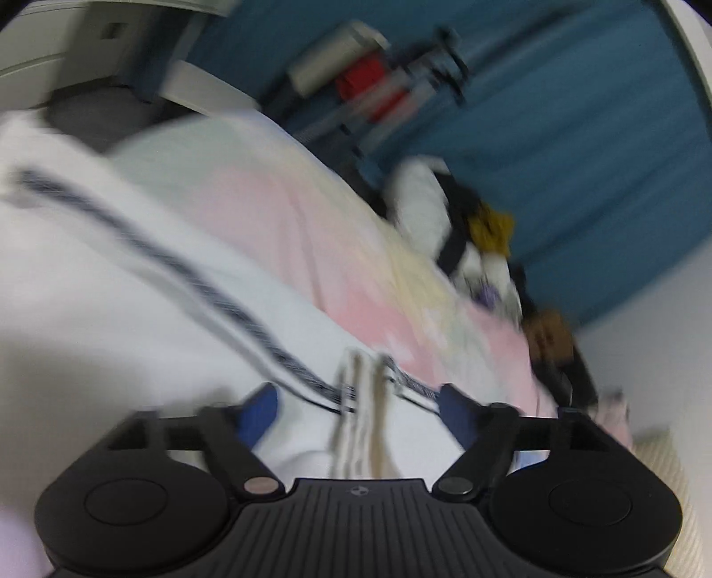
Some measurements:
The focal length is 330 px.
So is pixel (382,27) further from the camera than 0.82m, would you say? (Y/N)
Y

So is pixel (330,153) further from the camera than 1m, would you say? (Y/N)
Y

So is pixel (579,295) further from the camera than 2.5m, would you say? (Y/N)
N

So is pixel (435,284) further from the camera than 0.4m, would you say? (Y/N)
Y

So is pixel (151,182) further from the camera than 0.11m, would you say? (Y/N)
Y

